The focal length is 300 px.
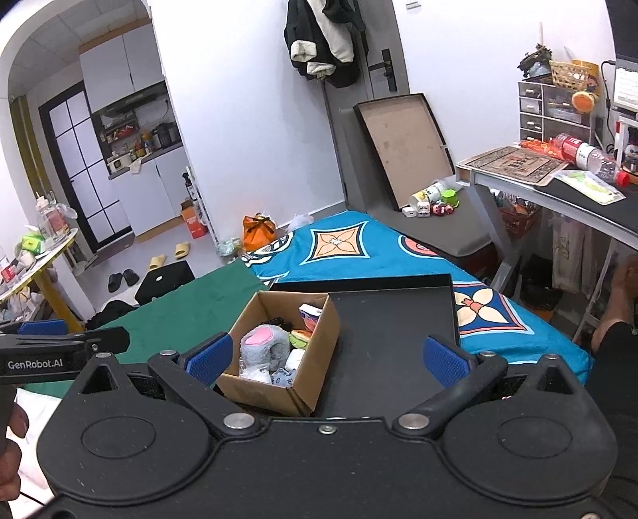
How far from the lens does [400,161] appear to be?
3.333 ft

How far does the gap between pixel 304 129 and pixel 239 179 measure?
0.512 m

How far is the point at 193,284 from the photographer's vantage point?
2.766ft

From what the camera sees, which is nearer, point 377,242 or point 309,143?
point 377,242

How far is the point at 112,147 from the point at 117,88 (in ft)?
2.205

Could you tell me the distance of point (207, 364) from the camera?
10.1cm

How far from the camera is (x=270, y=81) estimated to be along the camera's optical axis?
1498 millimetres

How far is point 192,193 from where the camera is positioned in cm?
186.0

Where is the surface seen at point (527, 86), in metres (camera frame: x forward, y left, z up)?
(0.537, -0.520, 0.459)

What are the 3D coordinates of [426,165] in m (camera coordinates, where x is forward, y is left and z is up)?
(1.062, -0.382, 0.374)

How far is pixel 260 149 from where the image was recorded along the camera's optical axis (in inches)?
65.86

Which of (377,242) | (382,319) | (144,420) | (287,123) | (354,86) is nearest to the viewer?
(144,420)

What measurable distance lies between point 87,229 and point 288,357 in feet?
11.151

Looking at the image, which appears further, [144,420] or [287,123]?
[287,123]

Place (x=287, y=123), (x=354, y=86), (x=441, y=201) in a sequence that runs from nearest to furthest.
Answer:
(x=441, y=201), (x=354, y=86), (x=287, y=123)

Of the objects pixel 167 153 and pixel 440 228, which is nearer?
pixel 440 228

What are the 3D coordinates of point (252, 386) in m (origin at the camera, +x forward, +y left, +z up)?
(0.387, 0.107, -0.176)

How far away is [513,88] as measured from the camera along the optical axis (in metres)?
0.680

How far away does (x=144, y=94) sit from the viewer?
209.4 cm

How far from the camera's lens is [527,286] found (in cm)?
76.1

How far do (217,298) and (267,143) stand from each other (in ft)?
4.047

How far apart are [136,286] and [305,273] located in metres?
1.670

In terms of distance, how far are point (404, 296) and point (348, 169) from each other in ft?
4.847
